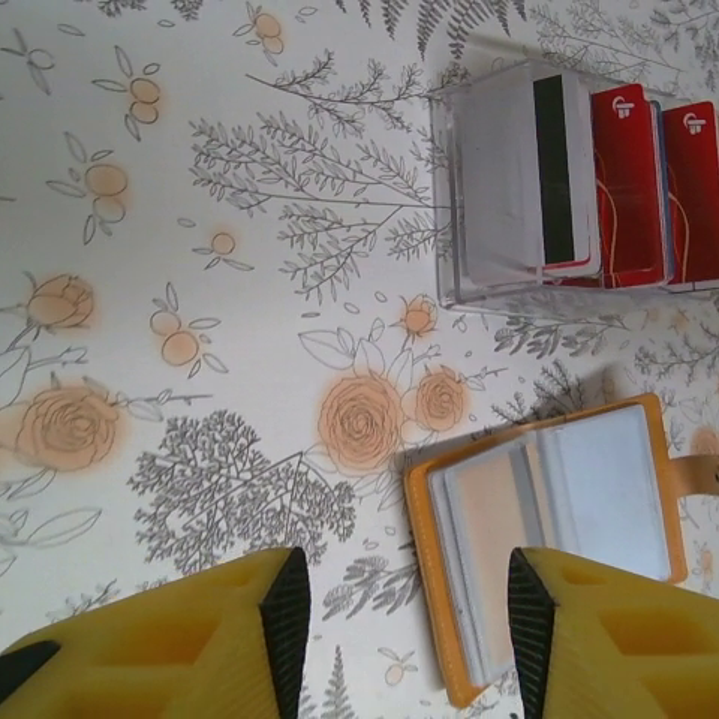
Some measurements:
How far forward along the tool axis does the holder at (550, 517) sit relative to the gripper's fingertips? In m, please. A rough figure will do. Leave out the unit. 0.15
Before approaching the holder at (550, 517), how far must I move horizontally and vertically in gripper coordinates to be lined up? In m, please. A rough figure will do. right by 0.07 / down by 0.12
